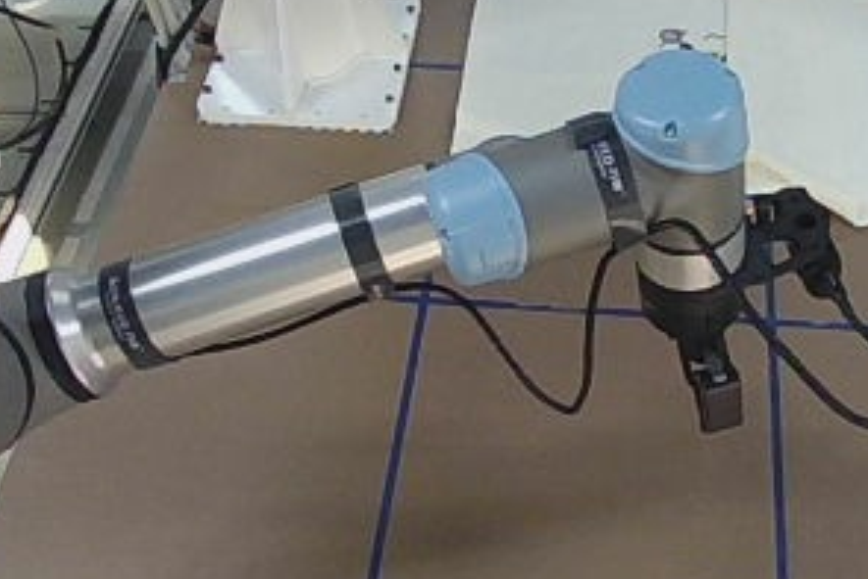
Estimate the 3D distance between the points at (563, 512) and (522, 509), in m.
0.042
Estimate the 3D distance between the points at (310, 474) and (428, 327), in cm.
21.6
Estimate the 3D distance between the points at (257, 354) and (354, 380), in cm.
12.0
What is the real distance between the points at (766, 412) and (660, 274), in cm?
50.1
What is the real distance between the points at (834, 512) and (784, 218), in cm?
44.9
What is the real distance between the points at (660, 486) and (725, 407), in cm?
35.2
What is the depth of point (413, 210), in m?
0.734
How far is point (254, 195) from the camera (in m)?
1.350
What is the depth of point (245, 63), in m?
1.457
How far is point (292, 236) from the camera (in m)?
0.731
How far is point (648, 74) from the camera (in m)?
0.620
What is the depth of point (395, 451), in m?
1.137
